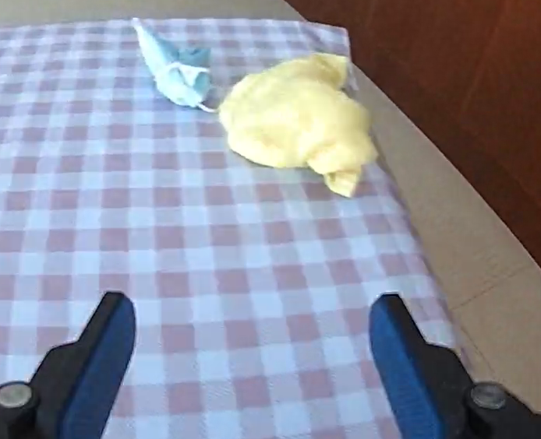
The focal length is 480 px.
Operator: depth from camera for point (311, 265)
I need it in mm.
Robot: ~246 millimeters
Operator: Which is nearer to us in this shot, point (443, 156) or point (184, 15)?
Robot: point (443, 156)
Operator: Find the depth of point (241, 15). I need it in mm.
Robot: ~1421 millimeters
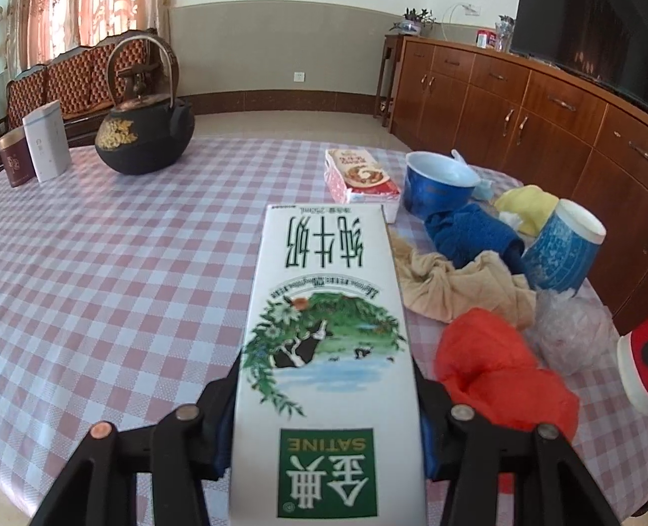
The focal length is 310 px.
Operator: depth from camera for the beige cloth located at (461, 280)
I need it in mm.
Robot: ~187 millimeters
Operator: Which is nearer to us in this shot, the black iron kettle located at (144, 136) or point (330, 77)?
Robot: the black iron kettle located at (144, 136)
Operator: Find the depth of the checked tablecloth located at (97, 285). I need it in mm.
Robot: ~197 millimeters
